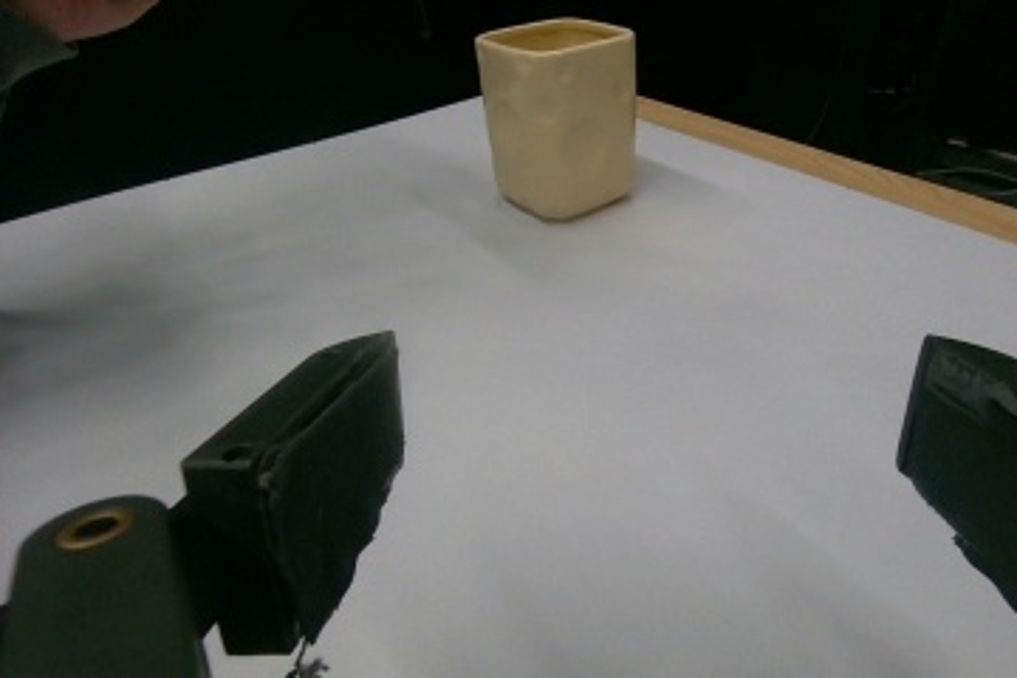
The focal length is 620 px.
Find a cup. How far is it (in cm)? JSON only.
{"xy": [557, 63], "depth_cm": 35.1}
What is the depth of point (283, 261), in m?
0.397
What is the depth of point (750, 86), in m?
1.589
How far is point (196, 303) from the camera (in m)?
0.364
